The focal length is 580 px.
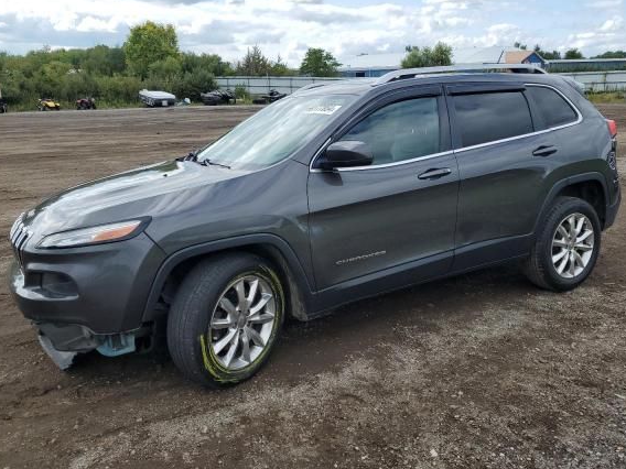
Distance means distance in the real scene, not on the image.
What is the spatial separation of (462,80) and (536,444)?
271cm

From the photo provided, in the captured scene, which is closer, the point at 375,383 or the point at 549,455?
the point at 549,455

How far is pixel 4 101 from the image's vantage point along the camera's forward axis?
50.0 m

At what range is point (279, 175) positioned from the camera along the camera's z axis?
360 cm

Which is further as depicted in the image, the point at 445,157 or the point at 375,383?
the point at 445,157

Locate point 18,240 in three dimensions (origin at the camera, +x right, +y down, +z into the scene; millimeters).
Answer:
(-1768, 36, 3478)

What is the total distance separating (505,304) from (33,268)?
3.53 meters

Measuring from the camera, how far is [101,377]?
369 centimetres

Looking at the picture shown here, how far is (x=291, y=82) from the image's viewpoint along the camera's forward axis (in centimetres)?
5625

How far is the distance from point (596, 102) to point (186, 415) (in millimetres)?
40022

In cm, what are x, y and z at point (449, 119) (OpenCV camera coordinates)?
(100, -85, 432)

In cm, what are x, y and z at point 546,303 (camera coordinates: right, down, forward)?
(191, 57, 481)

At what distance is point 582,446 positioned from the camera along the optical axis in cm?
294

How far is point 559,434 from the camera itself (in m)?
3.04

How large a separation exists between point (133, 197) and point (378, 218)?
5.13 feet

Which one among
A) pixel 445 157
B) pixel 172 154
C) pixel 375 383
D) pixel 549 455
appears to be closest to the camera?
pixel 549 455

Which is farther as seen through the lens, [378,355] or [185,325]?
[378,355]

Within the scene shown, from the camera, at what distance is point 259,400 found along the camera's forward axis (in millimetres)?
3398

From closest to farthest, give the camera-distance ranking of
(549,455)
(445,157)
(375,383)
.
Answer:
(549,455) < (375,383) < (445,157)

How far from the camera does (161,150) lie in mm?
15532

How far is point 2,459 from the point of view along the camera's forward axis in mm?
2900

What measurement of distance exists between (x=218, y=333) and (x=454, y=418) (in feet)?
4.64

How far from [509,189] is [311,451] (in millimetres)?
2626
